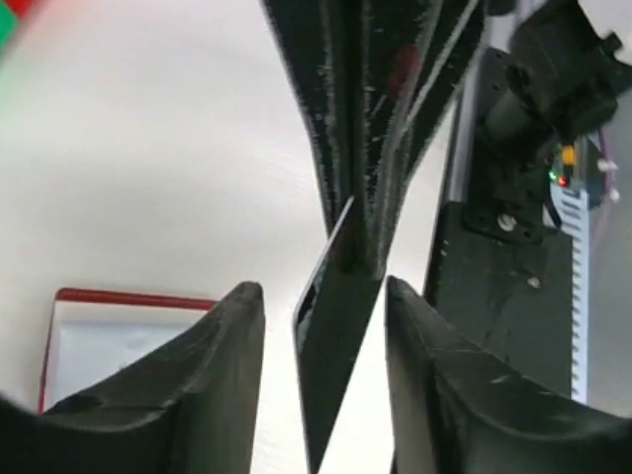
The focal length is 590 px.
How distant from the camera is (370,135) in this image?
0.133 meters

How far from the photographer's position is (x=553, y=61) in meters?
0.398

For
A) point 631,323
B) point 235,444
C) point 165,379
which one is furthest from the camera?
point 631,323

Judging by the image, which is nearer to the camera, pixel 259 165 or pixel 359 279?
pixel 359 279

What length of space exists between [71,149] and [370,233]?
1.082 ft

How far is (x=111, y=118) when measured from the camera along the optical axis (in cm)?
43.1

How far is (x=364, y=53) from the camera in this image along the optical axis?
0.123 m

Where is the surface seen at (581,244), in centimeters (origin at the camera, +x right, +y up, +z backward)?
(22.5, -0.6, -50.0)

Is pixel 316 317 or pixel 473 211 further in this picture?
pixel 473 211

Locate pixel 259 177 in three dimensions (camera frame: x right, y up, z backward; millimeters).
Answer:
(-42, 45, -445)

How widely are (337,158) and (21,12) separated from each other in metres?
0.379

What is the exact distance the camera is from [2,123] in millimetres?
407

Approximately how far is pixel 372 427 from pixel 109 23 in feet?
1.194

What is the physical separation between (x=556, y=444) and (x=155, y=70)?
1.512 feet

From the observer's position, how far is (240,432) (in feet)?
0.365

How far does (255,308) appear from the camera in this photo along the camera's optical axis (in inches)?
5.13

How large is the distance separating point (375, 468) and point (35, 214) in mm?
276

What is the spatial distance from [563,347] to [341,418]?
0.610 feet

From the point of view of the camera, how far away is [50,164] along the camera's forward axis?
40.5 centimetres

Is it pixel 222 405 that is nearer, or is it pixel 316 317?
pixel 222 405

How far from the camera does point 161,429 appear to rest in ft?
0.203

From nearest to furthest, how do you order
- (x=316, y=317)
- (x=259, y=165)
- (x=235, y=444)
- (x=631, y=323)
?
(x=235, y=444)
(x=316, y=317)
(x=259, y=165)
(x=631, y=323)

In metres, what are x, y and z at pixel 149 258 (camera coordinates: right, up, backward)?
(-0.112, -0.014, -0.397)
